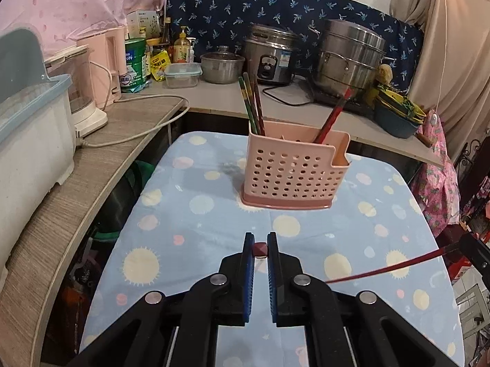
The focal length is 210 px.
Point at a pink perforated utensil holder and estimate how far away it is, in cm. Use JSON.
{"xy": [289, 173], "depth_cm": 35.1}
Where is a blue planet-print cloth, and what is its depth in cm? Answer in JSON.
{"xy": [189, 220], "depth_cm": 35.1}
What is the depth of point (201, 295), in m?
0.068
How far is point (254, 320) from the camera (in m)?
0.244
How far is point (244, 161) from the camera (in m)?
0.495
